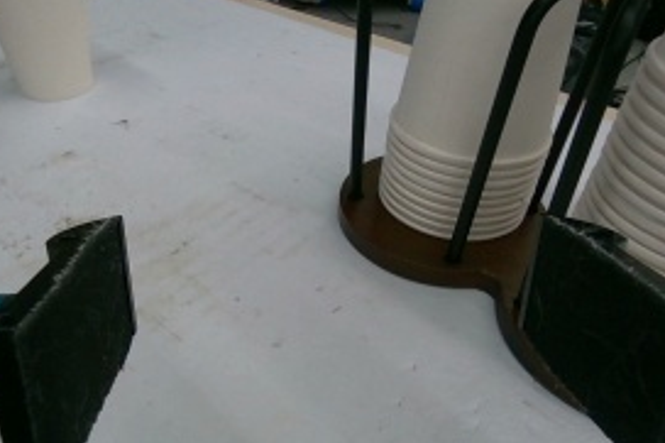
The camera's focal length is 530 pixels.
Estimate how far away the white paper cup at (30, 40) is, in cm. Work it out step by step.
Physical size ~ 5.7 cm
Edges: (1, 43), (86, 35)
Size in pixels = sqrt((86 - 1)**2 + (43 - 35)**2) = 85 px
Depth = focal length * physical size / size in pixels = 530 * 5.7 / 85 = 35.5 cm
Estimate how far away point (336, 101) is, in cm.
39.4
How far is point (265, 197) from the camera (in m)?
0.301
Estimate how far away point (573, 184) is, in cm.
18.3
